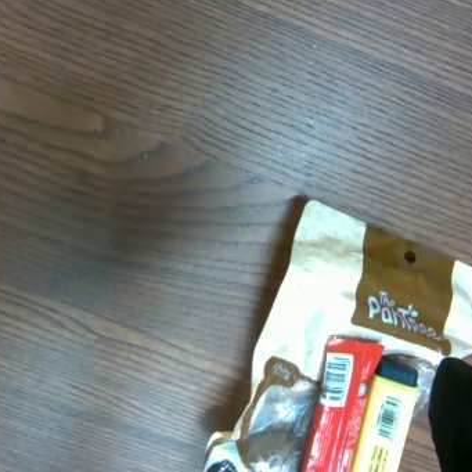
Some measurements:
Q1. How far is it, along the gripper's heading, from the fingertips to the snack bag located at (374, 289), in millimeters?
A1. 147 millimeters

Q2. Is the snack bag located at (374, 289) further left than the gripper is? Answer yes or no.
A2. no

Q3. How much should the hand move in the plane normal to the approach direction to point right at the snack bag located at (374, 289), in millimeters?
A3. right: 111 millimeters and down: 77 millimeters

